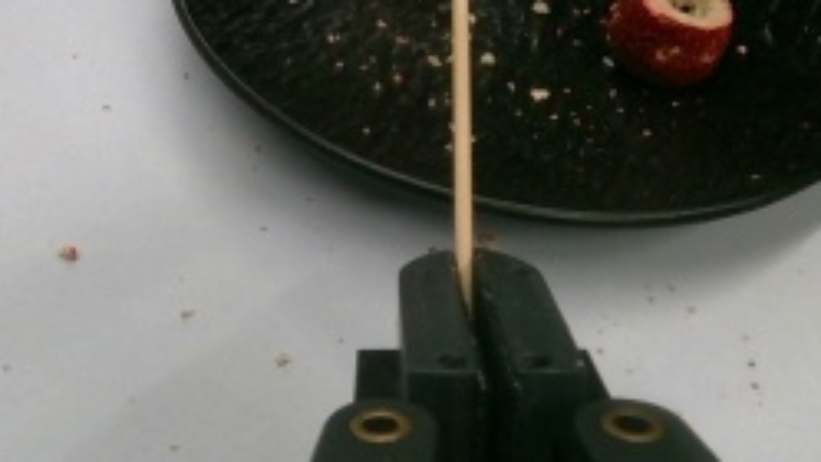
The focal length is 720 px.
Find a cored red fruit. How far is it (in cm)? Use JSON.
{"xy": [667, 21], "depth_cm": 18.0}
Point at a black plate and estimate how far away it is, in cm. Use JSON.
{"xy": [318, 31], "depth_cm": 19.4}
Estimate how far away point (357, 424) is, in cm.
7.3
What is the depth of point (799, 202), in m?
0.19
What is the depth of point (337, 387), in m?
0.15
